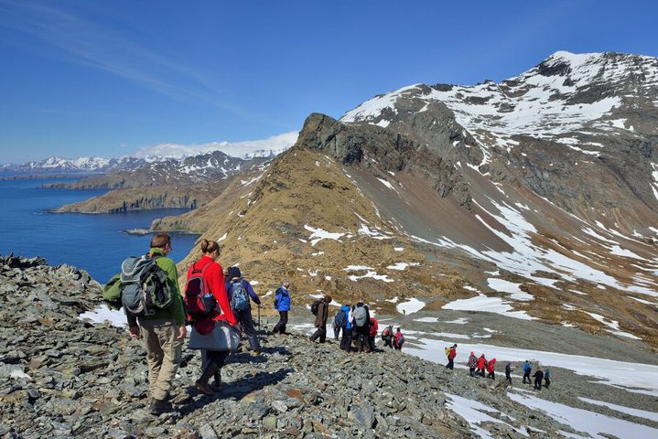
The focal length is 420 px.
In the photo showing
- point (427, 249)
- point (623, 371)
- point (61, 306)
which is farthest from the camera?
point (427, 249)

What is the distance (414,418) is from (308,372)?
332cm

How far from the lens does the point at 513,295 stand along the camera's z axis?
61656mm

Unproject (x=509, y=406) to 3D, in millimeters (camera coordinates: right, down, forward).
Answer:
(8179, 8490, 18875)

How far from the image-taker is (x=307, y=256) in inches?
2488

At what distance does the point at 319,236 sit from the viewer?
69.9 m

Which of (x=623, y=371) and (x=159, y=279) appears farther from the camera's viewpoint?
(x=623, y=371)

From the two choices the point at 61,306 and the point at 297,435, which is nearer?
the point at 297,435

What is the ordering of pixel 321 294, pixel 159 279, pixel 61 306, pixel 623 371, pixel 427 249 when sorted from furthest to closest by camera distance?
pixel 427 249 > pixel 321 294 > pixel 623 371 > pixel 61 306 > pixel 159 279

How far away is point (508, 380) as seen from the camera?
2817 cm

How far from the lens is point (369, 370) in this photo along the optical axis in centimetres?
1459

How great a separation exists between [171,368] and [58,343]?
585 cm

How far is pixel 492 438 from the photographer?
12.6 m

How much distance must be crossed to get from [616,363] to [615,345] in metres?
8.15

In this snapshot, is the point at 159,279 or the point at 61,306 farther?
the point at 61,306

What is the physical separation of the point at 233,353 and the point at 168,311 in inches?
269

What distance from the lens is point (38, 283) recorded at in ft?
59.4

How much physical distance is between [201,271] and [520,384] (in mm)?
27758

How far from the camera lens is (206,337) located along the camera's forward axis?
29.7ft

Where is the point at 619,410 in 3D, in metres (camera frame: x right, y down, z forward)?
(18.71, 12.30, 26.83)

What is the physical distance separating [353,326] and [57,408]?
13.0 metres

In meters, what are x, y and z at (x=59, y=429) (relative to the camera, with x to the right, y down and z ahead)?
(-4.92, 3.84, 7.61)

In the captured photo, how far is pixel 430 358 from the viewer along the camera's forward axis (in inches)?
1207
